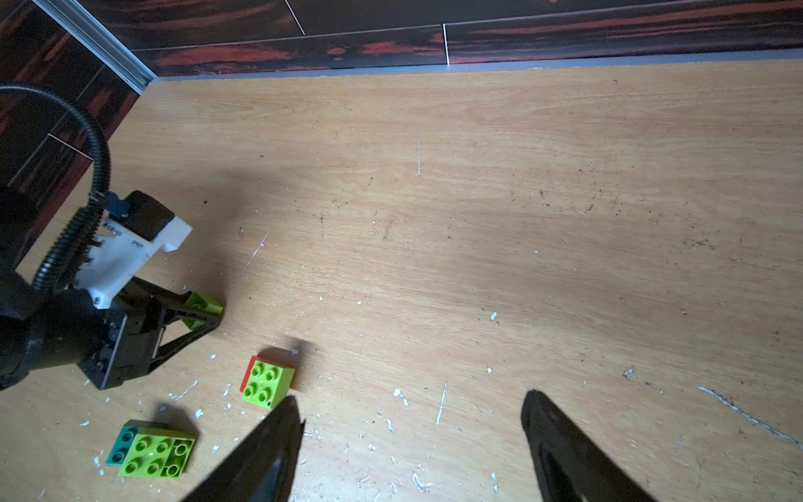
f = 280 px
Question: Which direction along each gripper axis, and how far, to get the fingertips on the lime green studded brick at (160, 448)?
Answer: Left: 23.8 cm, down: 19.2 cm, forward: 9.6 cm

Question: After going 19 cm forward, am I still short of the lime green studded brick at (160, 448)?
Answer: No

